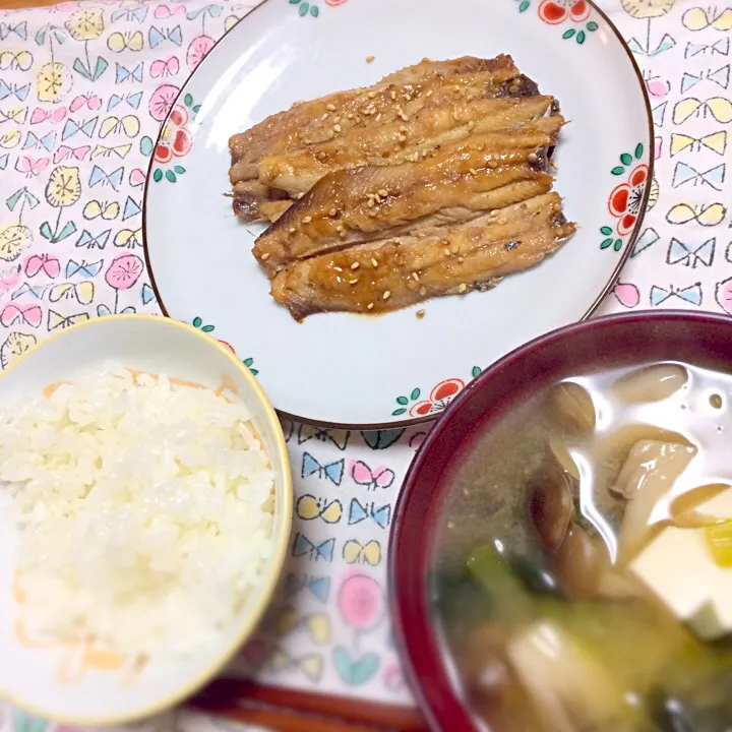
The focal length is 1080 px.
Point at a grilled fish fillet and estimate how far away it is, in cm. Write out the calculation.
Position in the image: (409, 195)
Endpoints: (256, 241), (555, 140)
Size in pixels = √((555 - 256)² + (241 - 140)²) = 316 px
Physical size ≈ 13.7 cm
Depth = focal length · physical size / size in pixels = 1080 · 13.7 / 316 = 46.8 cm
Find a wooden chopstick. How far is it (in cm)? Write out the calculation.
Position in the image: (304, 709)
Endpoints: (194, 698), (426, 727)
Size in pixels = √((426 - 194)² + (727 - 698)²) = 234 px
Physical size ≈ 8.5 cm
Depth = focal length · physical size / size in pixels = 1080 · 8.5 / 234 = 39.2 cm
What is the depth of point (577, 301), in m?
0.429
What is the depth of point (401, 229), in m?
0.476
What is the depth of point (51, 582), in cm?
39.4
